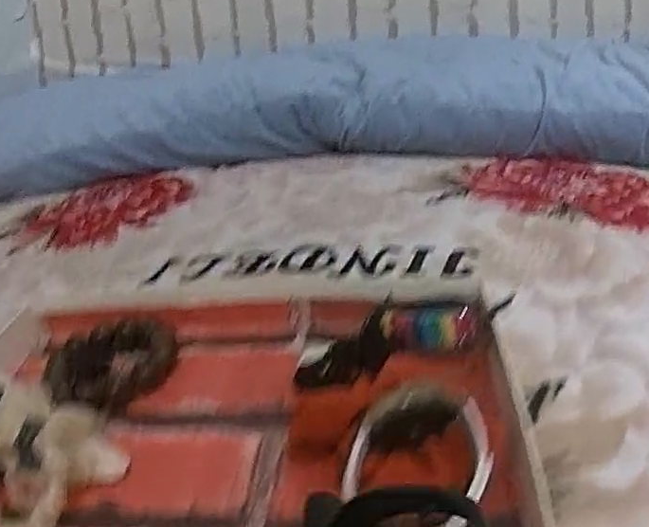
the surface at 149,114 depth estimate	846 millimetres
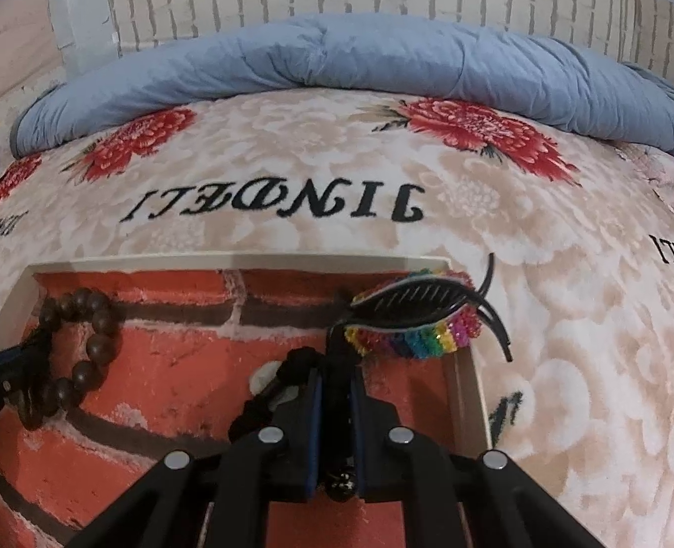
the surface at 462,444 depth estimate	112 millimetres
